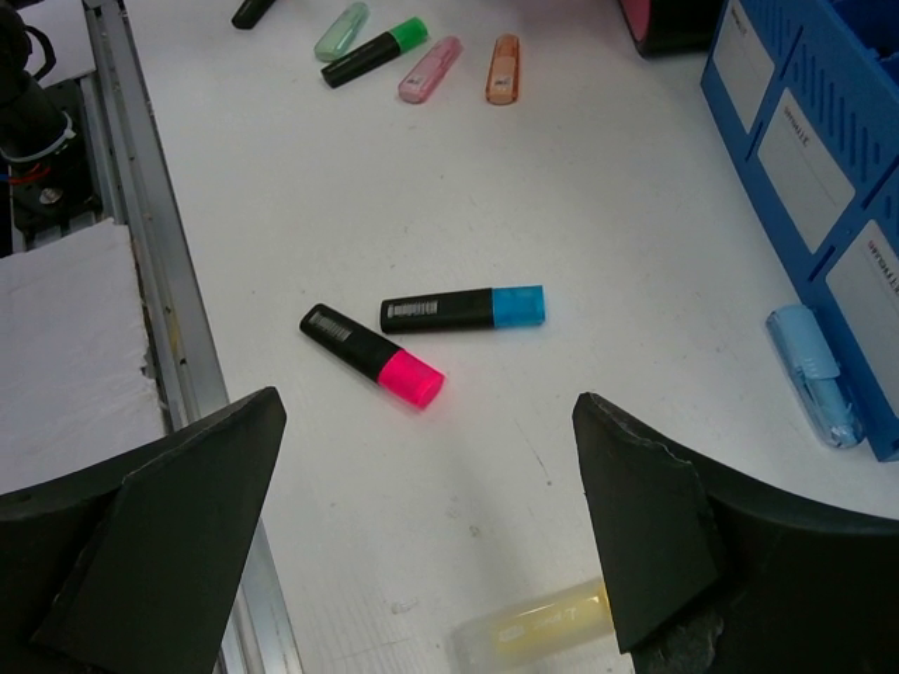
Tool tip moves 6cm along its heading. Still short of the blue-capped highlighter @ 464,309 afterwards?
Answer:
Yes
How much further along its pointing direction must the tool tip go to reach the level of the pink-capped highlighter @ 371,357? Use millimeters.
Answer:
125mm
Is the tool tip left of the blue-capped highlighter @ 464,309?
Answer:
Yes
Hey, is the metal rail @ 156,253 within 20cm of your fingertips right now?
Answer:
No
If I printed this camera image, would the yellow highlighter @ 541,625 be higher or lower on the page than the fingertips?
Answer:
Lower
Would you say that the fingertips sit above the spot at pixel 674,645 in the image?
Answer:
Yes
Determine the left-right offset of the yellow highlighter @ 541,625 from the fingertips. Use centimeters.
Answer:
4.9cm to the right
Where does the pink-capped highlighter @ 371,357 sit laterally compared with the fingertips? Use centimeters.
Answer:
4.2cm to the left
